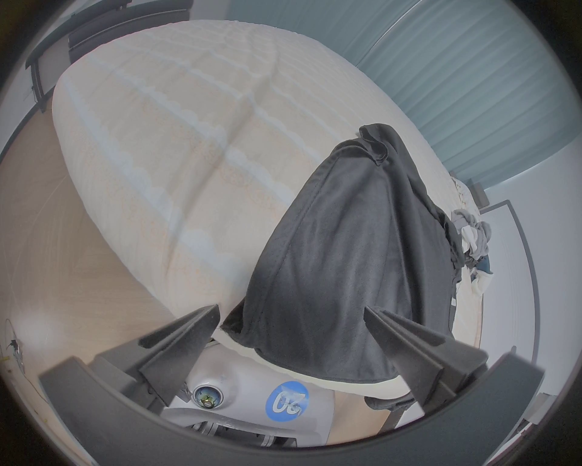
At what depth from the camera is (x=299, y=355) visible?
0.334 feet

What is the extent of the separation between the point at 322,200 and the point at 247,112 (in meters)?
0.13

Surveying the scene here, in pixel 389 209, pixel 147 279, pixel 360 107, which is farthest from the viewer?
pixel 360 107

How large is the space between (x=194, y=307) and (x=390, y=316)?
12.5cm

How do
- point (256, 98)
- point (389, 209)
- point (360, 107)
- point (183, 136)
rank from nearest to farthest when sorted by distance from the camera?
point (183, 136) < point (256, 98) < point (389, 209) < point (360, 107)

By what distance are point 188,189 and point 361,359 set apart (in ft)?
0.70

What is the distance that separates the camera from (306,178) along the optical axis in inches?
6.12

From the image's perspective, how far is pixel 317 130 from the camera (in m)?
0.19

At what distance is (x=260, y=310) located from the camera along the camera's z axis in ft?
0.33

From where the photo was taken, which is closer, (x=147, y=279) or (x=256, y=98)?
(x=147, y=279)

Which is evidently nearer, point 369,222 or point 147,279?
point 147,279

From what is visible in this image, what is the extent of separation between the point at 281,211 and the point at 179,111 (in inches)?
5.99

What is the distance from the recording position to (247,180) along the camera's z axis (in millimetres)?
126

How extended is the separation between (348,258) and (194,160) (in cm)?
16.2

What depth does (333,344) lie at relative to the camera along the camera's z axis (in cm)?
11.2

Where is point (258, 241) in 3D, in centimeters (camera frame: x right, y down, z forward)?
(-2.4, 0.6, 11.7)

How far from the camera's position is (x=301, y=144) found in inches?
6.62

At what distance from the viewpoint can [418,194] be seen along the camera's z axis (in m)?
0.28

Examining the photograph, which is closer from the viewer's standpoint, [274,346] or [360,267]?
[274,346]

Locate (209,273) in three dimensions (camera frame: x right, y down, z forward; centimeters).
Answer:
(-5.5, 2.8, 9.9)

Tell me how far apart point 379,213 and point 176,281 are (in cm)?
22.3

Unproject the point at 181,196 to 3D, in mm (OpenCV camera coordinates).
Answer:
(-82, -27, 102)

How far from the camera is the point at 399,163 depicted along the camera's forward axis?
0.23m
